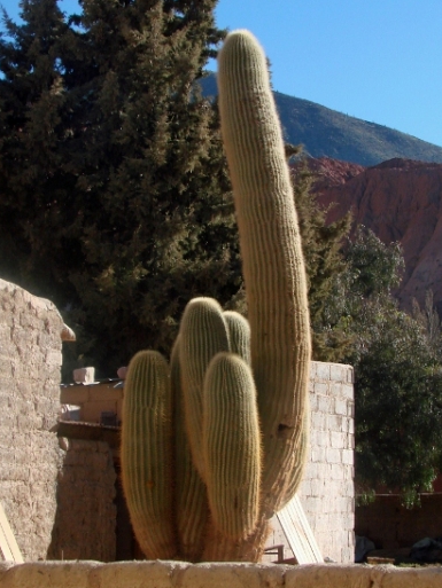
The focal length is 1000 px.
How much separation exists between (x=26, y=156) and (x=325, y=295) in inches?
222

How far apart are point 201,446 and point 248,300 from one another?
1.29 m

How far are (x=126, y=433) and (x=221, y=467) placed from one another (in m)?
0.76

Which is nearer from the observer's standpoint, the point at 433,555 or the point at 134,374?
the point at 134,374

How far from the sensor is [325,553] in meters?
10.5

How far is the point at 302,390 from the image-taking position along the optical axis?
739cm

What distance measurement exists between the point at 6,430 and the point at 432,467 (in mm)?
11574

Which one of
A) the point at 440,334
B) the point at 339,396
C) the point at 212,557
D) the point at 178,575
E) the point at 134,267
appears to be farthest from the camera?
the point at 440,334

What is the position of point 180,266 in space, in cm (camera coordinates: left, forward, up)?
(62, 1552, 43)

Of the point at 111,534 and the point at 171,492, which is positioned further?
the point at 111,534

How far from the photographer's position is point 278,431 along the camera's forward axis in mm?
7202

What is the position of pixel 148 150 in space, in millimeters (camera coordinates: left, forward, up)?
(1155, 15953, 2292)

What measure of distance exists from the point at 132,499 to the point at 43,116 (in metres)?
10.5

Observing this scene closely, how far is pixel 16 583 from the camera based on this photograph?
4064 millimetres

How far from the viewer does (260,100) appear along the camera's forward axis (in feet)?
25.9

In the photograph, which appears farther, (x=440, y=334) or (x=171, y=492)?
(x=440, y=334)

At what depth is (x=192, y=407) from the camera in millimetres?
7045

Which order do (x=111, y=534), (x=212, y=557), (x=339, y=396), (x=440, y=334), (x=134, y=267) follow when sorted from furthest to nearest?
(x=440, y=334), (x=134, y=267), (x=339, y=396), (x=111, y=534), (x=212, y=557)

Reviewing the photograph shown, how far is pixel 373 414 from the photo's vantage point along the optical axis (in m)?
17.7

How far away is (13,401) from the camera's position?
7.54 metres

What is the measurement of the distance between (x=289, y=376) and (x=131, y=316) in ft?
27.5

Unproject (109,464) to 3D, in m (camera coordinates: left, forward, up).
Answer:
(1.00, 8.96, -1.53)

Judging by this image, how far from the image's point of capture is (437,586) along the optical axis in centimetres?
337
